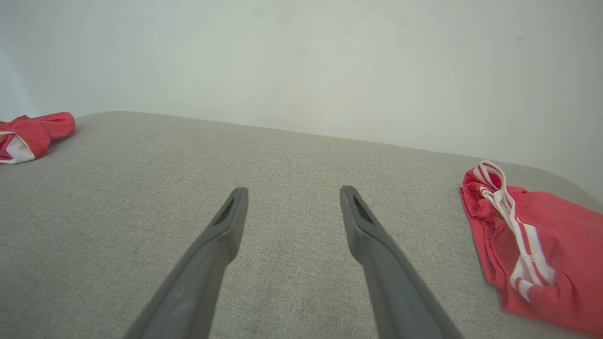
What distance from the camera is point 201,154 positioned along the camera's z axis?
1.108ft

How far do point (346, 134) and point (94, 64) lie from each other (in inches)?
31.28

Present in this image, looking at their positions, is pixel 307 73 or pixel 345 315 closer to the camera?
pixel 345 315

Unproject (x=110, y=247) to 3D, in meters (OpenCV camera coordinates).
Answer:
(-0.177, 0.057, 0.205)

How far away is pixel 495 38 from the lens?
1.433 feet

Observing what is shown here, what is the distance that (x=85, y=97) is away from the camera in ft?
2.444

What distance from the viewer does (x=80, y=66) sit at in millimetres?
689

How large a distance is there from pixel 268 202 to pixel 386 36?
1.505 feet

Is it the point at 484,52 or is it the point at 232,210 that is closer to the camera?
the point at 232,210

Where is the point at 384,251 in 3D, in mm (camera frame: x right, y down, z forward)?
(27, 21, 75)

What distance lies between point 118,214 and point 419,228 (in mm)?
312

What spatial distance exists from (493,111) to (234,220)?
25.08 inches

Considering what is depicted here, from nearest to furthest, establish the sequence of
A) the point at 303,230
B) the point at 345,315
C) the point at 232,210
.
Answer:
the point at 232,210, the point at 345,315, the point at 303,230

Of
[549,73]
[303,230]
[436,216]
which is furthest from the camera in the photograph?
[549,73]

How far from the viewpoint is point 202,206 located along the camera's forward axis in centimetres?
24.6

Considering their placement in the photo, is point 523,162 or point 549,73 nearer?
point 549,73

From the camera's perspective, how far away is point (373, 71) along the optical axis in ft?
1.703

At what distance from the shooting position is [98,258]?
19.7 centimetres

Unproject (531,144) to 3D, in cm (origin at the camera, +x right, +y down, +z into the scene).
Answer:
(53.0, -9.7, 51.2)

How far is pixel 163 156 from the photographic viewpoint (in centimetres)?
32.7

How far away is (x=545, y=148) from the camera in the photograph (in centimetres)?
50.7

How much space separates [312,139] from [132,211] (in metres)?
0.295

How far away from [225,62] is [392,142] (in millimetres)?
475
